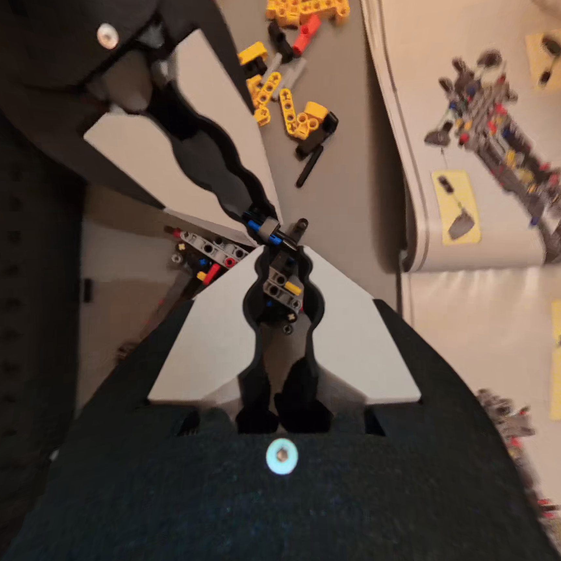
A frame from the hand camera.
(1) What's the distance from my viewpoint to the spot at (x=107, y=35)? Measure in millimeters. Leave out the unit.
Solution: 95
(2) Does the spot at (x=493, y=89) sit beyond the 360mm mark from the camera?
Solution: no
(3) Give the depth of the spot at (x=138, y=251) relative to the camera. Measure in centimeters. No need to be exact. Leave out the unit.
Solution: 19
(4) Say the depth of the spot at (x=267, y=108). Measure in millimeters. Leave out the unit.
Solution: 183
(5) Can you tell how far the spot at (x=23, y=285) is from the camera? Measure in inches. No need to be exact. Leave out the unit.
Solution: 7
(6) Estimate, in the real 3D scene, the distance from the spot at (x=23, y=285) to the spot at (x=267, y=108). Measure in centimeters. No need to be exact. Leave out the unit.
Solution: 20
